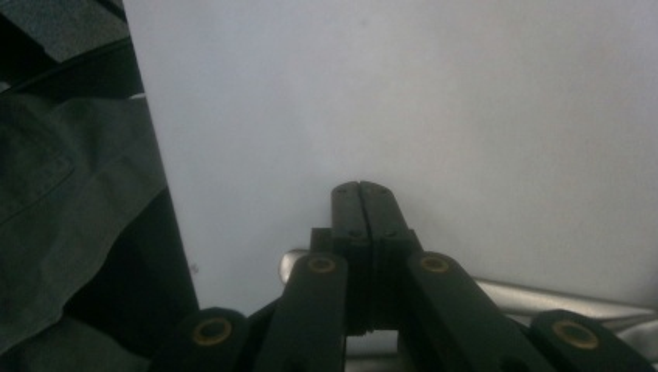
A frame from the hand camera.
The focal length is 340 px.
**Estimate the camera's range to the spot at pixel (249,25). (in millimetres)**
132 millimetres

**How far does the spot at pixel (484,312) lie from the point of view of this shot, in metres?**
0.055 metres

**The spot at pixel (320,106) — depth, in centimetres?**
12.1 centimetres

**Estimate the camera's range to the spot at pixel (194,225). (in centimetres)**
12.1 centimetres

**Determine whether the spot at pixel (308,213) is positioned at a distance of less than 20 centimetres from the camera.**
yes

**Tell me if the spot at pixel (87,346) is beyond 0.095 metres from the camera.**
yes

